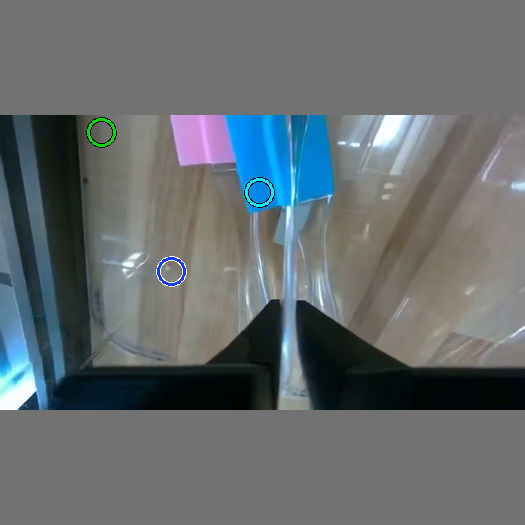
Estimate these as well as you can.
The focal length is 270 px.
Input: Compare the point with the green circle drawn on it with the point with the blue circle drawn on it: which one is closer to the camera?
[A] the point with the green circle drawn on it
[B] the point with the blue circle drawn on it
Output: [A]
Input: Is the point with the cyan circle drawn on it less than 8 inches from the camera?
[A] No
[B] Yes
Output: [B]
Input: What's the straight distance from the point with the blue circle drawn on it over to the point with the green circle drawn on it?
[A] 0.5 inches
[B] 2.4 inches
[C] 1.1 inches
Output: [B]
